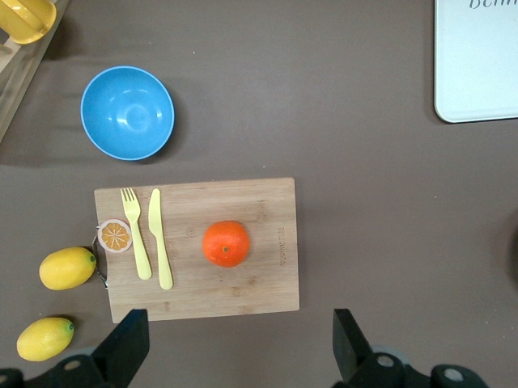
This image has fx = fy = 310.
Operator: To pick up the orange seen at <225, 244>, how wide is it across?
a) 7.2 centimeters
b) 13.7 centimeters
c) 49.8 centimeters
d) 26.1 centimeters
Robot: a
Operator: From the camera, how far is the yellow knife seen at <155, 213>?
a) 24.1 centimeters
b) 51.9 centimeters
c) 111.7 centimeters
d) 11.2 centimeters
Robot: b
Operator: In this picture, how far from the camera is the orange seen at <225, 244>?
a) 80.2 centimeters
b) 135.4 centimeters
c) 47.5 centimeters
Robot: c
